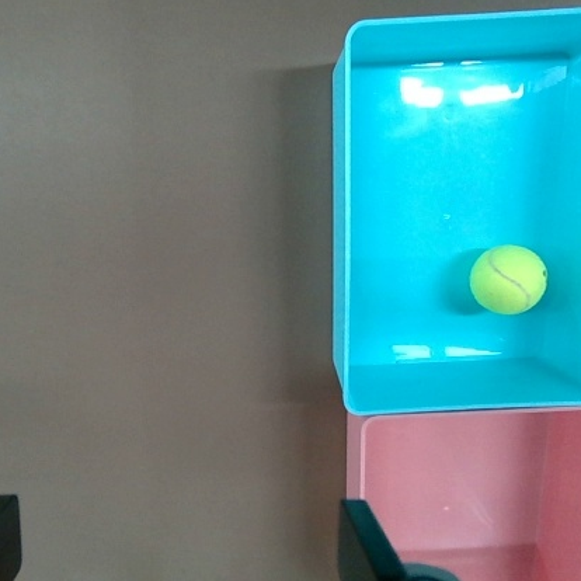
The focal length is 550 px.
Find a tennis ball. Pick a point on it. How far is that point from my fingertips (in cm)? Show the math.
Where the fingertips would meet: pixel (183, 511), depth ≈ 16.4 cm
Tennis ball: pixel (508, 279), depth ≈ 49.2 cm
Ahead = object depth - fingertip depth = 49.2 - 16.4 = 32.8 cm
Right of the fingertips ≈ 27.4 cm
Down from the fingertips ≈ -9.0 cm
Total distance = √(ahead² + right² + down²) = √(32.8² + 27.4² + (-9.0)²) = 43.7 cm
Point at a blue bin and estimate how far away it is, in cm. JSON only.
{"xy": [343, 228], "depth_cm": 46.1}
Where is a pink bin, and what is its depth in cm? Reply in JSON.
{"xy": [469, 508], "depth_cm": 60.5}
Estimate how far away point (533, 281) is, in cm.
48.9
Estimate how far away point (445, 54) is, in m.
0.482
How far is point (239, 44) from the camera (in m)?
0.495
